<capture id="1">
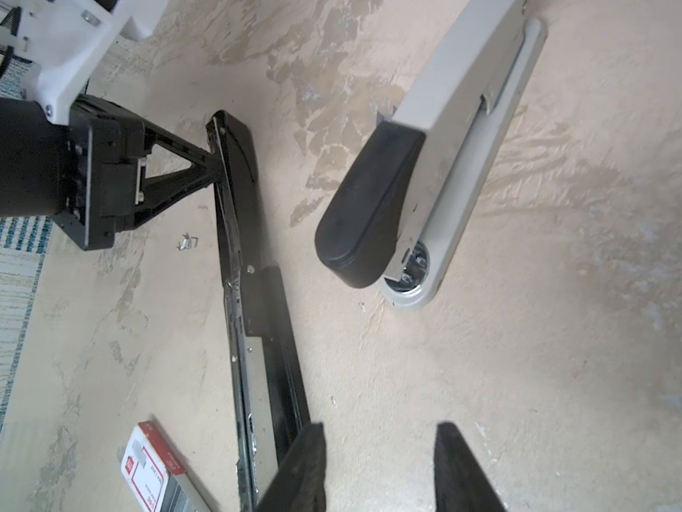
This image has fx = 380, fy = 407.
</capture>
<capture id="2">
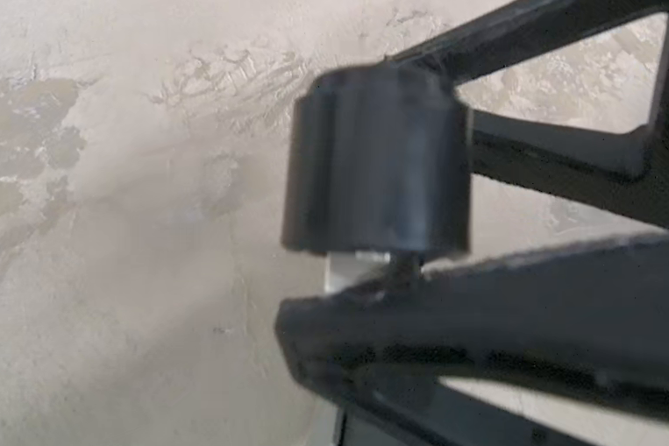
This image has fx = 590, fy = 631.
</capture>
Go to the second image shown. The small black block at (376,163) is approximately 2.5 cm in width.
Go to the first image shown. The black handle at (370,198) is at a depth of 15.0 cm.
